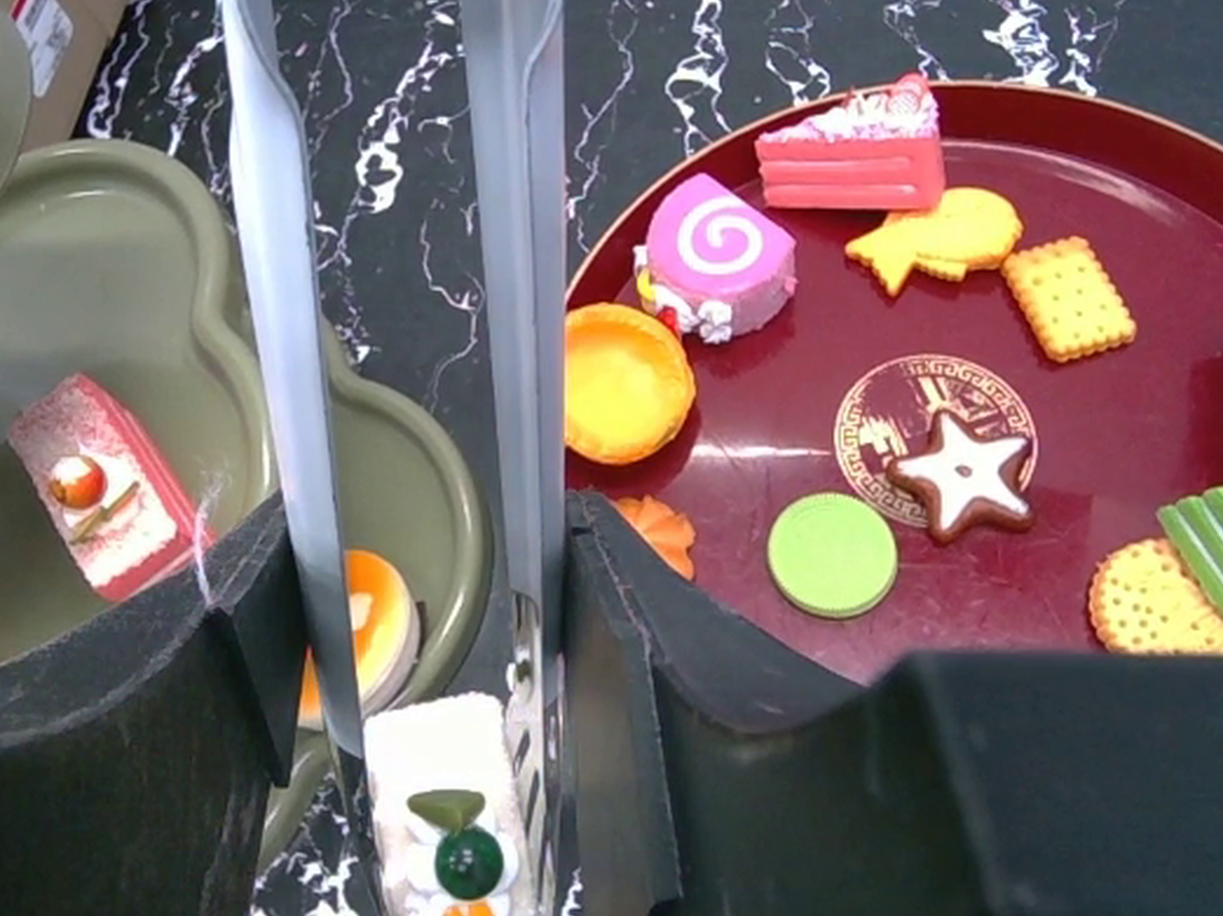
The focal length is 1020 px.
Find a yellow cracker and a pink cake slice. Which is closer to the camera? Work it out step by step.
Yellow cracker: pixel (1076, 317), depth ≈ 37.6 cm
Pink cake slice: pixel (132, 532), depth ≈ 26.1 cm
Depths: 26.1 < 37.6
Closer to the camera: pink cake slice
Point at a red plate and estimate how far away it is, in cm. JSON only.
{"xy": [821, 383], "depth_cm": 40.0}
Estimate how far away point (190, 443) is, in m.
0.30
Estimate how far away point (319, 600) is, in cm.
11.9
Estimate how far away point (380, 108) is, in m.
0.53
